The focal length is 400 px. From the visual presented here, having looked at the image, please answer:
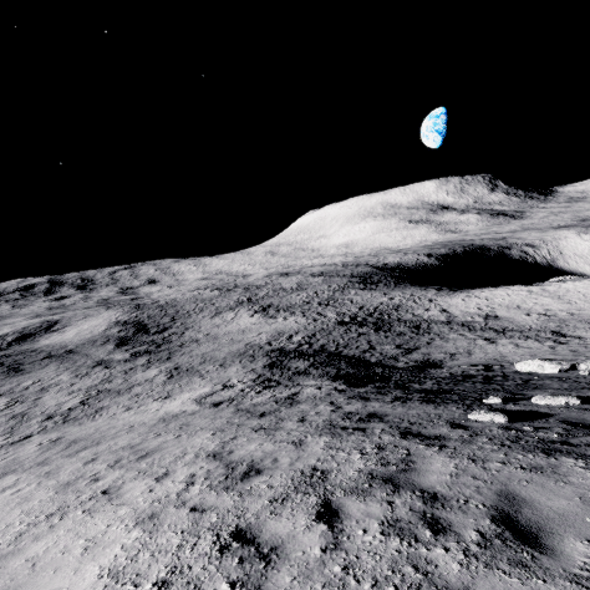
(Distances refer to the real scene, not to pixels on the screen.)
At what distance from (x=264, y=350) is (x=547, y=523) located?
3062 cm

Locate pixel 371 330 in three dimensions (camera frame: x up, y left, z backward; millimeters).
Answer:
(-3569, -7282, -39115)

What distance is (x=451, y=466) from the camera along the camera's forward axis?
226 inches

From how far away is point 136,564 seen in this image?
434 cm

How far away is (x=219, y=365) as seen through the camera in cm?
2955

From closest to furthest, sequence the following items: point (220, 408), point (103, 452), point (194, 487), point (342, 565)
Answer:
point (342, 565) < point (194, 487) < point (103, 452) < point (220, 408)

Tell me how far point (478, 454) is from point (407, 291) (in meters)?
55.6

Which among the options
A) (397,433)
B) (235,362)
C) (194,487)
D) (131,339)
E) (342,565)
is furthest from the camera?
(131,339)

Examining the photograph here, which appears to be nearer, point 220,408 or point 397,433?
point 397,433

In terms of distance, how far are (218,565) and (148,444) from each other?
7.86 m

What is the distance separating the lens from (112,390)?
25.2m

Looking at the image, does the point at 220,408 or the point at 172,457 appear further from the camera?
the point at 220,408

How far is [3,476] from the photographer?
35.7ft

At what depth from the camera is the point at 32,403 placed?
24.6 metres

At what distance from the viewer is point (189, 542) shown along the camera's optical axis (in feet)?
15.0

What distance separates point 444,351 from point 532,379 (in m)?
13.6

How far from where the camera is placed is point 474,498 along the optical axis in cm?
470

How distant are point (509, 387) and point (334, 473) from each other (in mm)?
8681

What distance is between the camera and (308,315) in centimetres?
5107

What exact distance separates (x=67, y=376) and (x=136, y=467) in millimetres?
27946

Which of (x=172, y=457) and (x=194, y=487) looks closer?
(x=194, y=487)

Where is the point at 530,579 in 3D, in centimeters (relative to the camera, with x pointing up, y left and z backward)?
(-227, -186, -325)

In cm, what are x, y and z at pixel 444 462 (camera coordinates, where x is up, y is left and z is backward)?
(-245, -216, -591)
